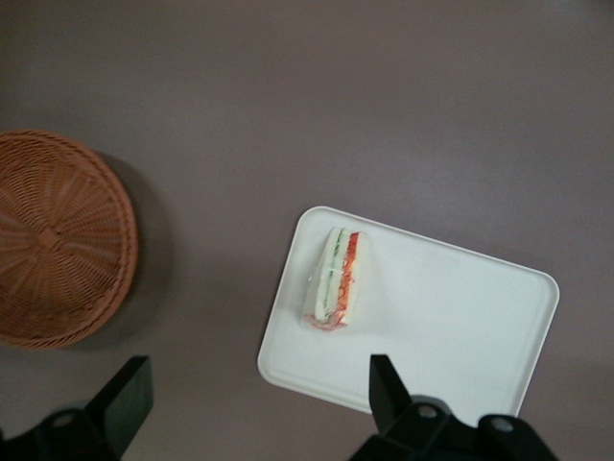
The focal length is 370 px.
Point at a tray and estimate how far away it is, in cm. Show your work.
Pixel: (451, 327)
Opposite edges: (278, 289), (535, 367)
Size in pixels = √((535 - 278)² + (367 - 289)²) = 269 px
Actual size ≈ 38.5 cm
Depth = focal length · actual size / size in pixels = 370 · 38.5 / 269 = 53.0 cm
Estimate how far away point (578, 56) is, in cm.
50.7
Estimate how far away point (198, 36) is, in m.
0.525
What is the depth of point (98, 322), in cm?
49.5
